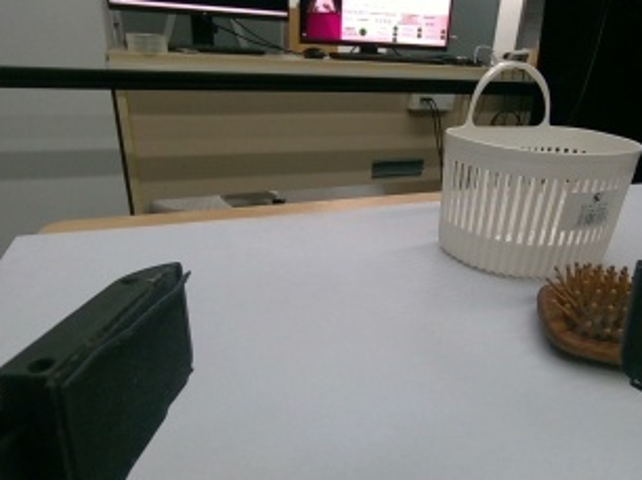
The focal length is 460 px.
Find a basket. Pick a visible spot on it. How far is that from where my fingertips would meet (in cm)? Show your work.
Where the fingertips would meet: pixel (397, 277), depth ≈ 11.2 cm
Basket: pixel (538, 200), depth ≈ 32.3 cm
Forward = object depth − fingertip depth = 32.3 − 11.2 = 21.1 cm
Right of the fingertips ≈ 12.1 cm
Down from the fingertips ≈ -4.3 cm
Distance = √(forward² + right² + down²) = √(21.1² + 12.1² + (-4.3)²) = 24.7 cm
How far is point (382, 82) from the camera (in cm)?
120.1
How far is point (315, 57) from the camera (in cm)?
154.7
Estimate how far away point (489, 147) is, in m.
0.321
